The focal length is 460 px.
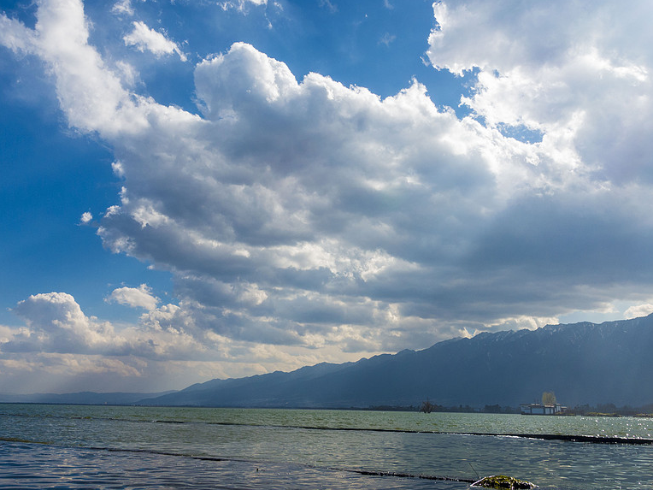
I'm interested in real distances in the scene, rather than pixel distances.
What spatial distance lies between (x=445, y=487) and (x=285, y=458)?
744 inches

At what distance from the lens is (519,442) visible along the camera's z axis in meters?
73.6

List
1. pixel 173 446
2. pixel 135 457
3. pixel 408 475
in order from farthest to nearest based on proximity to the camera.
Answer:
1. pixel 173 446
2. pixel 135 457
3. pixel 408 475

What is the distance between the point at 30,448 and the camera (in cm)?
4565

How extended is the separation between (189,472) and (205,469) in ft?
7.99

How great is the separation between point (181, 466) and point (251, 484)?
10.7 m

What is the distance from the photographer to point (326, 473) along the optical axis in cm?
3350

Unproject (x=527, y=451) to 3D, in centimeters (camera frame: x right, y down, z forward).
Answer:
(2450, 2545, 5678)

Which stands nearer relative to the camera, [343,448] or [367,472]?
[367,472]

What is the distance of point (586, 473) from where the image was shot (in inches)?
1500

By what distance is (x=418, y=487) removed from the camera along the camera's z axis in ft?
93.6

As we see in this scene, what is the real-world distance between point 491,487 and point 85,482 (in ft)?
80.3

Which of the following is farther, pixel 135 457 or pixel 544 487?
pixel 135 457

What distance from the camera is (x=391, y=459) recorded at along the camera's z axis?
44532 millimetres

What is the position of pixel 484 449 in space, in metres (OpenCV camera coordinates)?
(20.15, 26.40, 59.51)

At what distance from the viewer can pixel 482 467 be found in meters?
40.2

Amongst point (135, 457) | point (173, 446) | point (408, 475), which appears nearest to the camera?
point (408, 475)

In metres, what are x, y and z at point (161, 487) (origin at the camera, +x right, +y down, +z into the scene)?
(-9.36, 13.76, 25.82)

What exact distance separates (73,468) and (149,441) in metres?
29.4

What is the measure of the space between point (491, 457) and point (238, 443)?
3117cm

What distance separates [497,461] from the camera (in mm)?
45495

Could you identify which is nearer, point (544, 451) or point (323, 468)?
point (323, 468)

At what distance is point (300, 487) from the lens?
27301mm
